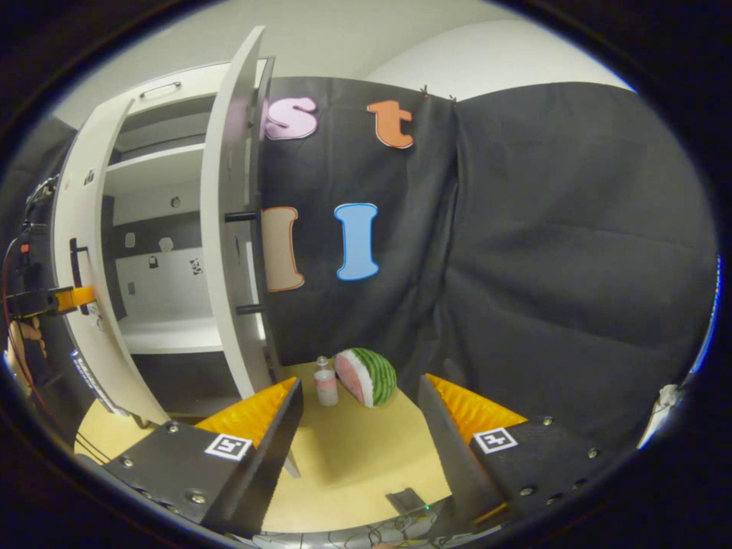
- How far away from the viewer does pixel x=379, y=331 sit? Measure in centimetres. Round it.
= 93
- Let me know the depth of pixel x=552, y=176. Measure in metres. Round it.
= 0.50
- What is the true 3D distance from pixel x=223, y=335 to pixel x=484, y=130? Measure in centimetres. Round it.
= 98
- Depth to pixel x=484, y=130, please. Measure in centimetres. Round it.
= 67
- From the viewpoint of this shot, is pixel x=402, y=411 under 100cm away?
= Yes
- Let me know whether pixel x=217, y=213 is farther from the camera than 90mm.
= Yes
